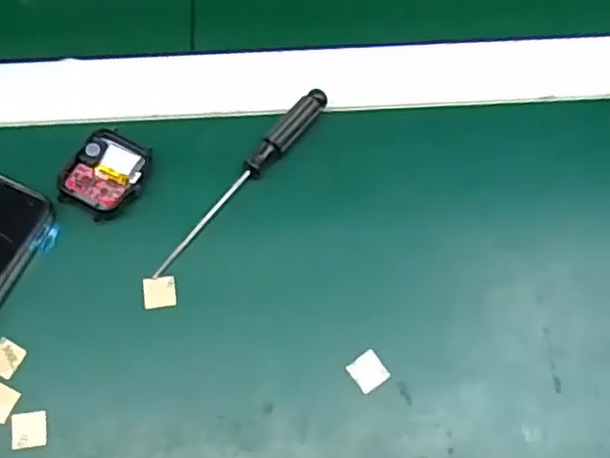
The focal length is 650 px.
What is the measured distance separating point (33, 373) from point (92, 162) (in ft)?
0.36

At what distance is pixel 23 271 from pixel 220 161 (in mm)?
115

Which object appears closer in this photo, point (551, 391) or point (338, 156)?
point (551, 391)

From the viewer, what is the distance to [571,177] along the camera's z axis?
36.7 centimetres

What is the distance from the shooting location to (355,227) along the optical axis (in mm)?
343

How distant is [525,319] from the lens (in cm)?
32.4

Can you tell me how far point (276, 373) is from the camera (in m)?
0.30

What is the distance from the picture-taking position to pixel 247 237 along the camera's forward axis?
0.33m

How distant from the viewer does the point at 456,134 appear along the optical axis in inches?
14.75

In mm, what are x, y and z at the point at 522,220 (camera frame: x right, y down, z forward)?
(114, -4, 353)

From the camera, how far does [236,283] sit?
0.32 meters

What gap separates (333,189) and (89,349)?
14.8cm

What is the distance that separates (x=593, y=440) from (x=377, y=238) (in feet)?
0.44

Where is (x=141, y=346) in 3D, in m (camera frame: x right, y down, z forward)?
(-0.078, 0.056, 0.302)

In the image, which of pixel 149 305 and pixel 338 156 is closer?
pixel 149 305

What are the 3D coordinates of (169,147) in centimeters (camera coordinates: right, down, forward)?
(-7.3, -4.4, 34.3)

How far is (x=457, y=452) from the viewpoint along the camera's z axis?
0.30 m

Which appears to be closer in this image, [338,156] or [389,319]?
[389,319]

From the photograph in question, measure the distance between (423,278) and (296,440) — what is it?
0.10 metres

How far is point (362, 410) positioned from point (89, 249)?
6.07 inches

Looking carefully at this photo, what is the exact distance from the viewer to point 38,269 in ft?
1.02
